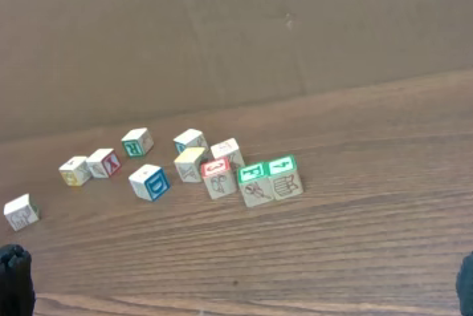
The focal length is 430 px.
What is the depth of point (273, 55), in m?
0.643
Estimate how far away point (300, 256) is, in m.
0.358
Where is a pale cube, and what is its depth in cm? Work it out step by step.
Position in the image: (216, 171)
Opposite edges: (213, 161), (225, 194)
Size in the image = √((225 - 213)² + (194 - 161)²) = 35 px
True size ≈ 3.7 cm
Depth = focal length × true size / size in the image = 430 × 3.7 / 35 = 45.5 cm
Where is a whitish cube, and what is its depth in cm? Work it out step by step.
Position in the image: (149, 181)
Opposite edges: (141, 166), (157, 198)
Size in the image = √((157 - 141)² + (198 - 166)²) = 36 px
True size ≈ 4.3 cm
Depth = focal length × true size / size in the image = 430 × 4.3 / 36 = 51.4 cm
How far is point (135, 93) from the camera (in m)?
0.757
